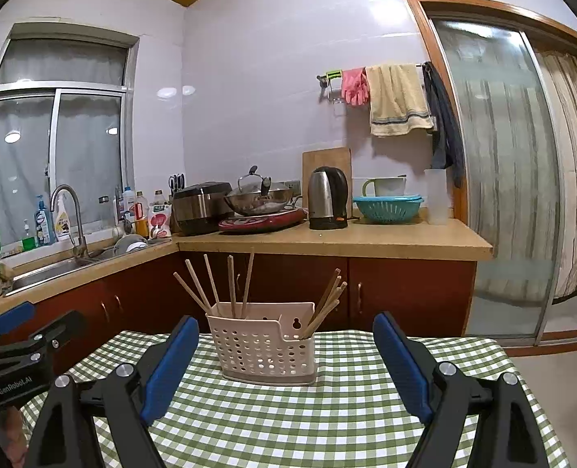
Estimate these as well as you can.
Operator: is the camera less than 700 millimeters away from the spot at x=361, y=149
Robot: no
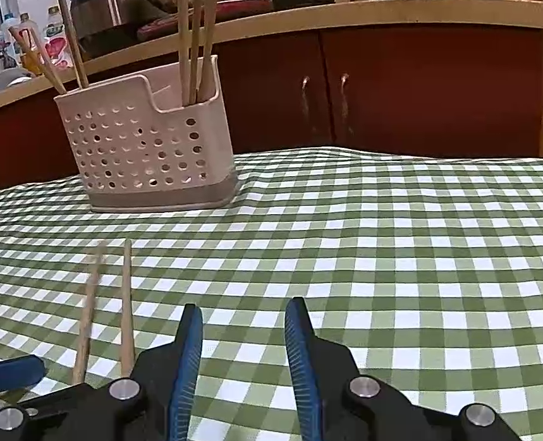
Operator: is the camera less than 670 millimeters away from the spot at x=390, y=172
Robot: yes
